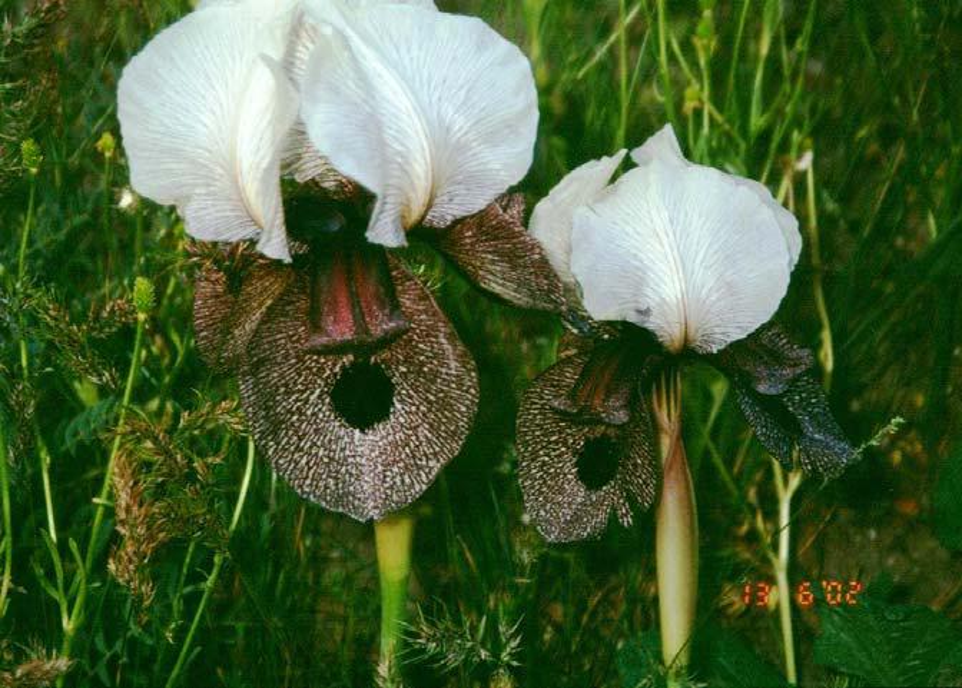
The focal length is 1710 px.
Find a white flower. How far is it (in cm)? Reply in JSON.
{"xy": [672, 246], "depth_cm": 44.2}
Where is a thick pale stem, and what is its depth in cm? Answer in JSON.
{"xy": [676, 534], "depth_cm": 47.9}
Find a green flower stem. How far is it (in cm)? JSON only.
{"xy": [26, 356], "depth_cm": 51.3}
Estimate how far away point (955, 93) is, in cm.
66.1
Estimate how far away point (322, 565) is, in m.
0.60
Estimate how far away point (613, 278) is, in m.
0.44
